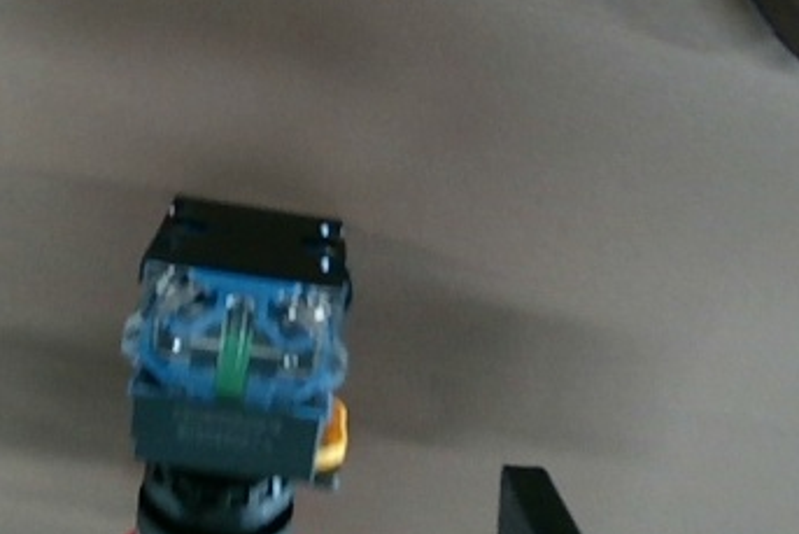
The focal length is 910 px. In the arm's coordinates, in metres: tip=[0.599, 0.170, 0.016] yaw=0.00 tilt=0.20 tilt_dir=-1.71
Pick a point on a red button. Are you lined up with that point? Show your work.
Red button: at (229, 411)
Where the gripper would land: (242, 485)
Gap right in the image ~ -0.001 m
Gap up in the image ~ 0.021 m
Image right, in the arm's axes = (cos(yaw), sin(yaw)) = (cos(0.00), sin(0.00)) = (1.000, 0.000)
Image up, in the arm's axes = (-sin(yaw), cos(yaw)) = (0.000, 1.000)
Move = gap right * image right + gap up * image up = -0.001 * (1.000, 0.000) + 0.021 * (0.000, 1.000) = (-0.001, 0.021) m
Goal = tip + move = (0.599, 0.170) + (-0.001, 0.021) = (0.598, 0.191) m
Length of the move = sqrt((-0.001)**2 + 0.021**2) = 0.021 m
Lined up (within 0.02 m)? 0.021 >= 0.02, so no
